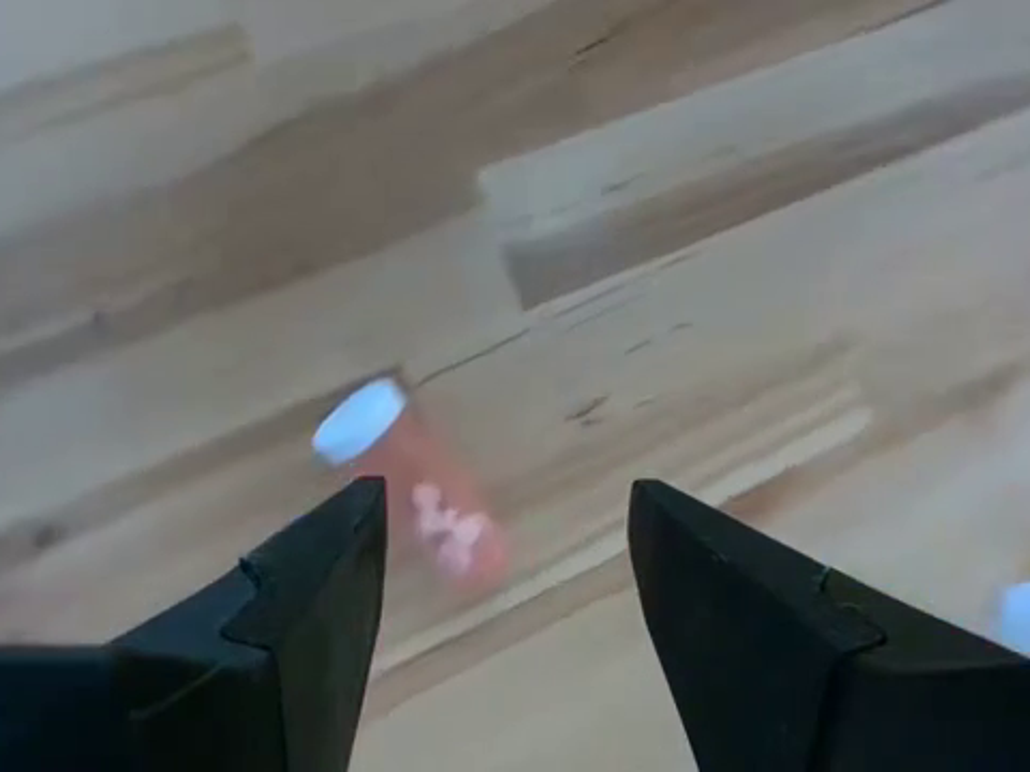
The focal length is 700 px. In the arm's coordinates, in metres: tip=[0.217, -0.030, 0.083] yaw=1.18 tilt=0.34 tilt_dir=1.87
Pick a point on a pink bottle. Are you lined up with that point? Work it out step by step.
Pink bottle: at (374, 440)
Where the gripper would land: (398, 409)
Offset right in the image ≈ -0.007 m
Offset up in the image ≈ -0.009 m
Image right, in the arm's axes = (cos(yaw), sin(yaw)) = (cos(1.18), sin(1.18)) = (0.381, 0.925)
Image up, in the arm's axes = (-sin(yaw), cos(yaw)) = (-0.925, 0.381)
Move = offset right × image right + offset up × image up = -0.007 × (0.381, 0.925) + (-0.009) × (-0.925, 0.381) = (0.006, -0.010) m
New position = tip + move = (0.217, -0.030) + (0.006, -0.010) = (0.223, -0.040) m
Distance to move = √(0.006² + (-0.010)²) = 0.012 m
Lined up (within 0.02 m)? 0.012 < 0.02, so yes
